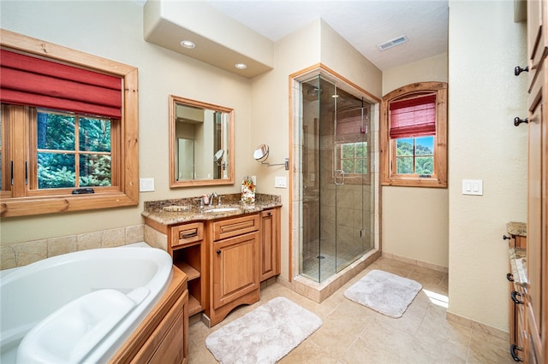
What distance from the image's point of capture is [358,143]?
3.03 meters

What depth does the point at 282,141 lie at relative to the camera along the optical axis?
2.50m

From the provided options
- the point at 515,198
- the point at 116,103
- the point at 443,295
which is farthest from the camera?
the point at 443,295

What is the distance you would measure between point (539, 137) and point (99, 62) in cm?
267

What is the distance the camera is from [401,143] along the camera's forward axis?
10.5ft

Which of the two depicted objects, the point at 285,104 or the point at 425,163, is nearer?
the point at 285,104

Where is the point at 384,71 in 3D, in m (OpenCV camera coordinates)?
(1.61, -1.63, 3.31)

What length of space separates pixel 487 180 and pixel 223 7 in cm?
264

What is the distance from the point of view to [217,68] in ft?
8.50

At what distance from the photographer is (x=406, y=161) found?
10.4ft

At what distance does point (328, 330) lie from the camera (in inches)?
71.0

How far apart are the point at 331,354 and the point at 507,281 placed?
54.8 inches

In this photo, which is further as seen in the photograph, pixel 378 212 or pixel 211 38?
pixel 378 212

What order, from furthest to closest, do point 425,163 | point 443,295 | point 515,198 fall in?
point 425,163, point 443,295, point 515,198

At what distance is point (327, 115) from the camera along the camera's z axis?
8.42 feet

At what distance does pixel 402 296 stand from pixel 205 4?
335cm

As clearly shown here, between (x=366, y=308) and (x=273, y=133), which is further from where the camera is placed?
(x=273, y=133)

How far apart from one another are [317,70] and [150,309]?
232cm

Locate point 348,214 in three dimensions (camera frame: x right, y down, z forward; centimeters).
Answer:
(99, 42, 298)

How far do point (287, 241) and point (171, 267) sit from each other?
1.30 metres

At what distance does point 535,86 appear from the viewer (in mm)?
839

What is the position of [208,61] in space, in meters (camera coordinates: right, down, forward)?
(-0.71, -1.32, 2.46)

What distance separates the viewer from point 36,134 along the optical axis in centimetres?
169
